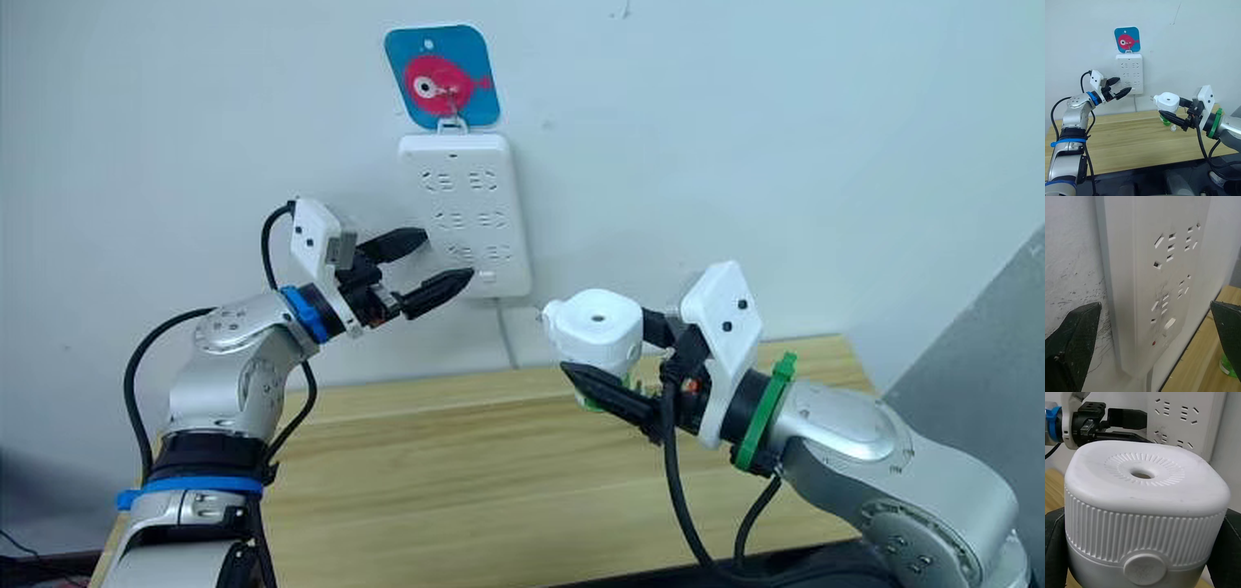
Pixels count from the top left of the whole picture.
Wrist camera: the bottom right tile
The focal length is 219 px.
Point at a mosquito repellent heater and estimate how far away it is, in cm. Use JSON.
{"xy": [1147, 518], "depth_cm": 6.1}
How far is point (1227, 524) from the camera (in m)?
0.075
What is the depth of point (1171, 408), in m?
0.246
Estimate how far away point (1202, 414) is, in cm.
22.5
